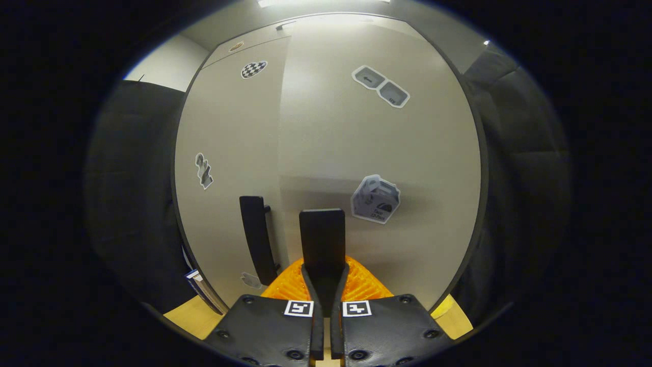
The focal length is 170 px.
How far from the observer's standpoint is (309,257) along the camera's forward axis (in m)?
0.108

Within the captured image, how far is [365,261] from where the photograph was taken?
0.524 feet

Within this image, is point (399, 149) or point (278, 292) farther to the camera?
point (399, 149)

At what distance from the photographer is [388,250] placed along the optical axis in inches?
6.16

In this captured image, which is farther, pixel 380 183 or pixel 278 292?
pixel 380 183

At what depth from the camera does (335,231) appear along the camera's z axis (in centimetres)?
11.0

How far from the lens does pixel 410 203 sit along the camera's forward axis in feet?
0.485

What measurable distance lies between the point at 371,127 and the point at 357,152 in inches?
1.22

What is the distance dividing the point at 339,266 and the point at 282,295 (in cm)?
5.0

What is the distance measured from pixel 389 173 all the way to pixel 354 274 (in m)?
0.104

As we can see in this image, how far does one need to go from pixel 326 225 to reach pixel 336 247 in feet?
0.067

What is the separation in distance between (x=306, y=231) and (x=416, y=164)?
0.123m

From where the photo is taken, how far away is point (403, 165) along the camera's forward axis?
143mm

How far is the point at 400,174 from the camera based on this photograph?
0.145 m

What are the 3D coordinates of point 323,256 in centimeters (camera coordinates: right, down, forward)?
(-0.2, 5.7, 10.9)

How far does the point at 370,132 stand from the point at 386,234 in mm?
115

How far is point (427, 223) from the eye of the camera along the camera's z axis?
0.149 meters

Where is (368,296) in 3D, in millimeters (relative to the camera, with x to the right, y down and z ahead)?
(24, 71, 72)

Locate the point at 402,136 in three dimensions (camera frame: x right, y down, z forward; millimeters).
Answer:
(73, -56, 139)

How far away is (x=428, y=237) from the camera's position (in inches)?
5.97
